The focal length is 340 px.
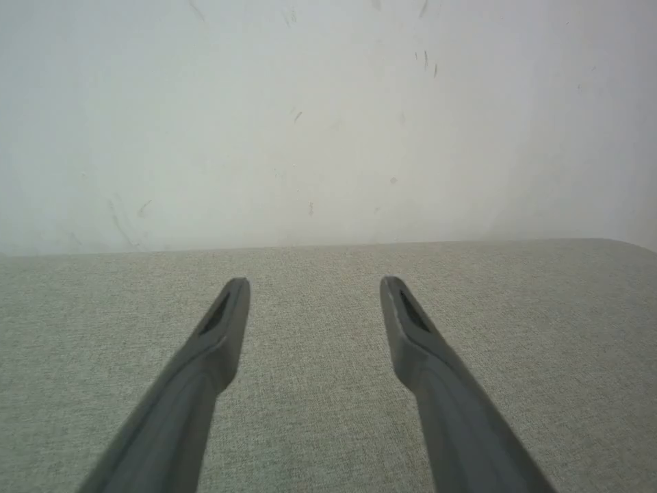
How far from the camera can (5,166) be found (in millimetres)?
386

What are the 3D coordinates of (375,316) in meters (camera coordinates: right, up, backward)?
(0.037, -0.056, -0.269)

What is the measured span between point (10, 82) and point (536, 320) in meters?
0.578

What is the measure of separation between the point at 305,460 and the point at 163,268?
0.224 metres

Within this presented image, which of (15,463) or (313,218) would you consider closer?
(15,463)

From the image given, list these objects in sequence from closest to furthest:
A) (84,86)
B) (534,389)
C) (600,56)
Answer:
(534,389) → (84,86) → (600,56)

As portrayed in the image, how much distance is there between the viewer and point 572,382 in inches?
8.89

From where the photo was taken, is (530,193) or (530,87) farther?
(530,193)

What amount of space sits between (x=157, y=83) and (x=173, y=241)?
0.696 feet

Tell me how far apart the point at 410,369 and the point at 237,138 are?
16.28 inches

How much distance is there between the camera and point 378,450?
0.174 meters

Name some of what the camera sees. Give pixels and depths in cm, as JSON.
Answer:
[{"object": "plain white wall", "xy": [303, 103], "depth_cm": 42.6}]

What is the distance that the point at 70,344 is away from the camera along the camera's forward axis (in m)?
0.218

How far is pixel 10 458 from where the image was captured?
0.502 ft

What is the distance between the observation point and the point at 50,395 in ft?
0.603

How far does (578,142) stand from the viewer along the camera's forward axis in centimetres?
56.1

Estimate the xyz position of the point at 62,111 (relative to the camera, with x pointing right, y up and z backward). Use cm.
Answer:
(-30.4, 15.4, -37.1)

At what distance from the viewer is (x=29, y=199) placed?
412mm
